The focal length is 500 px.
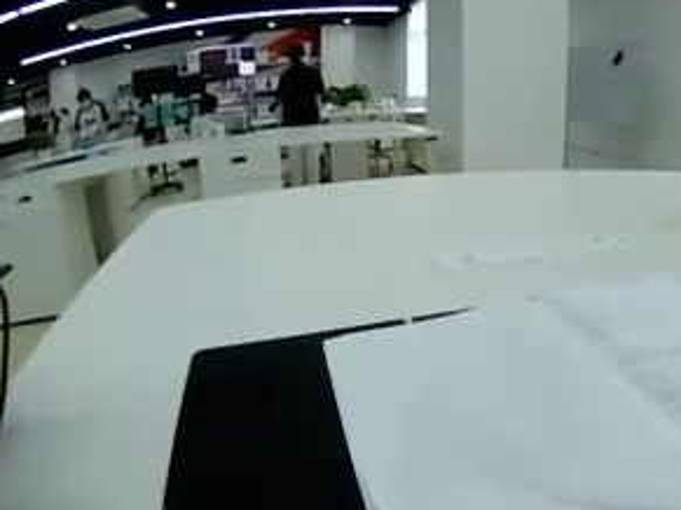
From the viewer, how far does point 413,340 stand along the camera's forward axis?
14.87 inches

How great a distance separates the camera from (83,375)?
14.90 inches

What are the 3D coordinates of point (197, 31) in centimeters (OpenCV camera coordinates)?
(-205.1, -304.4, 607.7)

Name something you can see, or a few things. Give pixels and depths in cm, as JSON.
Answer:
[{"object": "folder", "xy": [244, 476], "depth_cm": 25.4}]

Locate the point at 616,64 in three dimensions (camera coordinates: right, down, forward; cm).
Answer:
(185.7, -141.2, 289.3)

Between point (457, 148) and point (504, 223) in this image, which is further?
point (457, 148)

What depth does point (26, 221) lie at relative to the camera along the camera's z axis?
7.007 ft

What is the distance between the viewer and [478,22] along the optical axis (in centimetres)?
256.9

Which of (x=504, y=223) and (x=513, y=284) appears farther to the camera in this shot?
(x=504, y=223)

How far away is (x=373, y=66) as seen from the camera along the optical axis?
6.40 meters

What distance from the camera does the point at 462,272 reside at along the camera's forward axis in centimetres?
51.4

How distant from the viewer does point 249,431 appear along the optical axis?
0.29 metres

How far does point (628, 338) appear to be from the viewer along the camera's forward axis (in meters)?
0.33

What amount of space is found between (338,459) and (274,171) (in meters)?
2.18

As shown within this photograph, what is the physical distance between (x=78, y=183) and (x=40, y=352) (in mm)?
2399

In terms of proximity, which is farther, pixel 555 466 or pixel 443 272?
pixel 443 272

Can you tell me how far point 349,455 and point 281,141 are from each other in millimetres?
2309

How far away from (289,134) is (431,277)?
2429 mm
